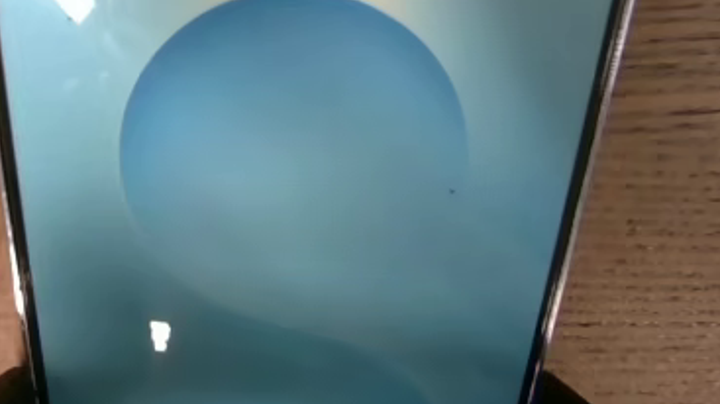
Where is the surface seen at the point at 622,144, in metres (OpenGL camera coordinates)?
(0.035, 0.008, -0.089)

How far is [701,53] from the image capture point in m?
0.085

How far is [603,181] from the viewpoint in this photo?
0.299 feet

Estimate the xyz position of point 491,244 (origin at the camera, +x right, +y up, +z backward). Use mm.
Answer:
(17, -5, -86)

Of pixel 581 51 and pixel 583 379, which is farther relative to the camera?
pixel 583 379

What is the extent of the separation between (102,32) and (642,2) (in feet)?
0.213

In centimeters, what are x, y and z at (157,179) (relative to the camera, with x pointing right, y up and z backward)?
(-2.5, 0.3, -7.7)

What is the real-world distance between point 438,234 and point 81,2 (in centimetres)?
5.2

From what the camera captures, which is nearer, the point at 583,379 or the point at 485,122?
the point at 485,122

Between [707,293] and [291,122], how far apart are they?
69mm

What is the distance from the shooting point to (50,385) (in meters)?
0.085

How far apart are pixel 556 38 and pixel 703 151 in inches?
1.17

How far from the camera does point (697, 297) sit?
0.102 metres

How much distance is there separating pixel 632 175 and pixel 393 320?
1.50 inches

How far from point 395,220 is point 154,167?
31mm

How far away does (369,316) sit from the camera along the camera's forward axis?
0.088 meters

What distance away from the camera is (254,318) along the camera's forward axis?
0.086 meters

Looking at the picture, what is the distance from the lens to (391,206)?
8.2 cm

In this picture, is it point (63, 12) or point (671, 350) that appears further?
point (671, 350)

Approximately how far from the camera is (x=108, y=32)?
7.1cm

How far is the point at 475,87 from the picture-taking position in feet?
0.256
